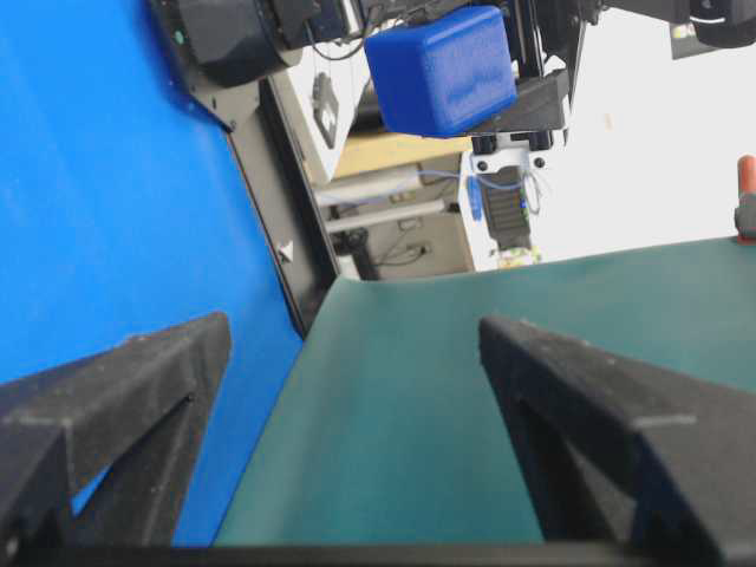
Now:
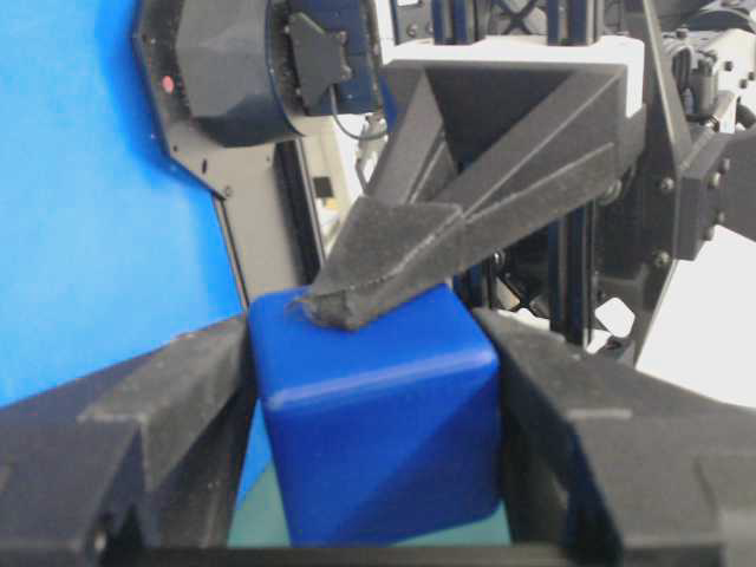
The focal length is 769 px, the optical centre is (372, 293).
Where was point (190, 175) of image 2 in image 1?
[205, 111]
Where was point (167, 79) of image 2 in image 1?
[178, 33]
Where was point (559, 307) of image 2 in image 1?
[522, 55]
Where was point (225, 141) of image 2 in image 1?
[224, 83]
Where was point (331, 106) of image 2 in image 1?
[308, 37]
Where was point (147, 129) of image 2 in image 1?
[166, 76]
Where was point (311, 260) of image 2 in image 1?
[300, 187]
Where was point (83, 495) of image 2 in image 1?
on the gripper
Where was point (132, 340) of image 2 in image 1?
[186, 243]
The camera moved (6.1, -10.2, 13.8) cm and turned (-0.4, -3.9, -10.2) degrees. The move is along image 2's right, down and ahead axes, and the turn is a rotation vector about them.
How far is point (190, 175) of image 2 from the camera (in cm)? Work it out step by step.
Same point in image 1: (205, 111)
Lens distortion: small
Corrected for the turn = (205, 111) rotated by (0.4, 3.9, 10.2) degrees = (293, 85)
Parallax in x = 293 - 190 = 103 px
Pixels from centre = 293 - 372 = -79 px
Depth = (focal length × move right - pixels from centre × move ahead) / parallax = (769 × 6.1 - (-79) × 13.8) / 103 = (4690.9 - (-1090.2)) / 103 = 5781.1 / 103 = 56.1 cm
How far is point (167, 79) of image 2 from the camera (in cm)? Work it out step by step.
Same point in image 1: (178, 33)
Lens distortion: small
Corrected for the turn = (178, 33) rotated by (0.4, 3.9, 10.2) degrees = (281, 5)
Parallax in x = 281 - 167 = 114 px
Pixels from centre = 281 - 372 = -91 px
Depth = (focal length × move right - pixels from centre × move ahead) / parallax = (769 × 6.1 - (-91) × 13.8) / 114 = (4690.9 - (-1255.8)) / 114 = 5946.7 / 114 = 52.2 cm
